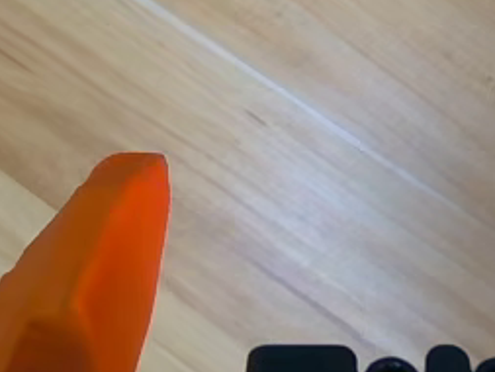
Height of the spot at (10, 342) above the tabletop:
201 mm
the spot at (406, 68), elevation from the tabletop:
0 mm
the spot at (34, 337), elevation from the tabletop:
199 mm
